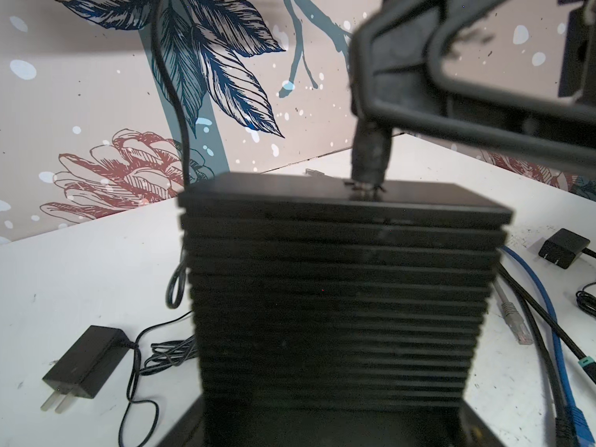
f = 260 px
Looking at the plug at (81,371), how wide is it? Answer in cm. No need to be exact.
For the plug at (81,371), the width is 4 cm.
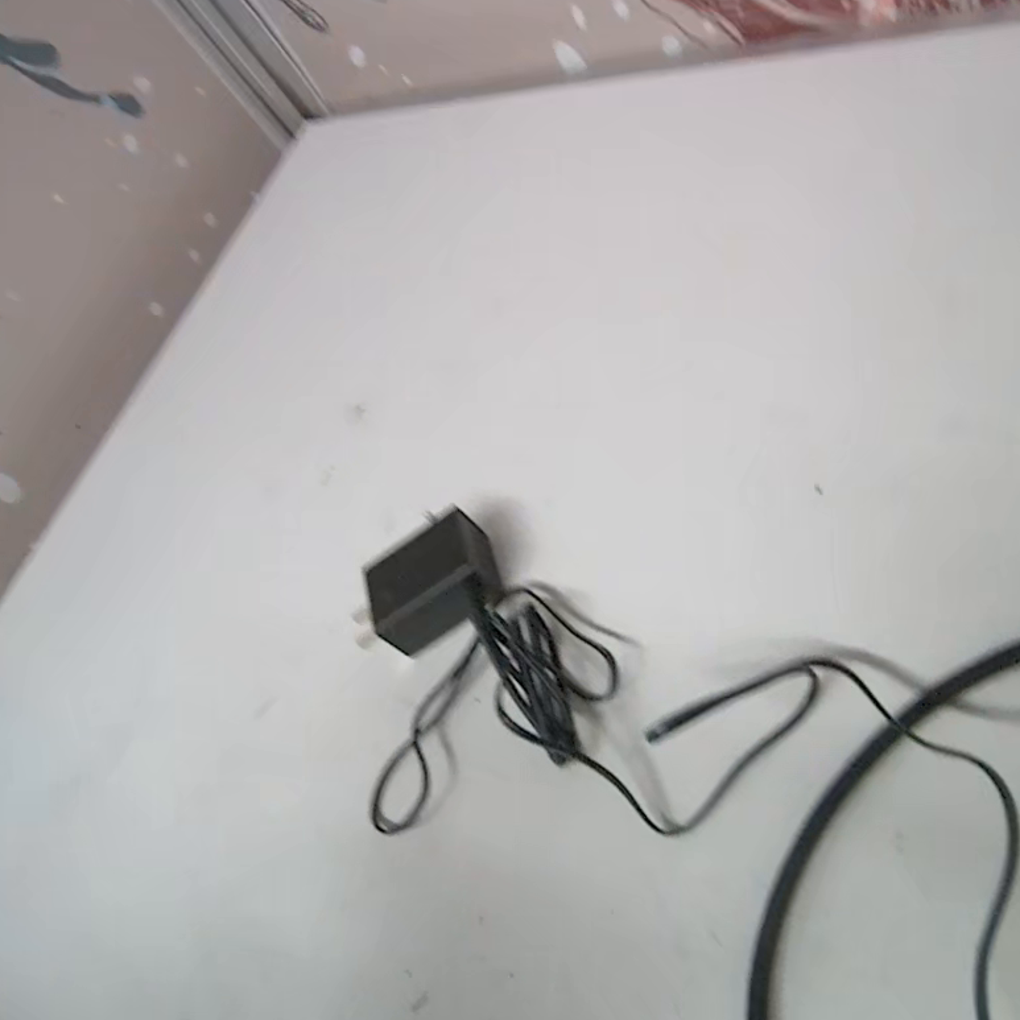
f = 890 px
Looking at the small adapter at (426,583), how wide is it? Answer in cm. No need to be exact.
For the small adapter at (426,583), the width is 4 cm.
